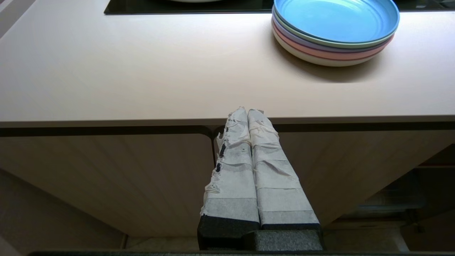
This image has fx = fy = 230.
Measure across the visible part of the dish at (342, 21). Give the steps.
True size ≈ 17.9 cm
Edge pixels: (284, 21), (399, 21)
Size in pixels = 399 − 284 = 115 px
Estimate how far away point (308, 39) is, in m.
0.335
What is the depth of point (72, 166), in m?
0.433
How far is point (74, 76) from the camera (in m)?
0.371
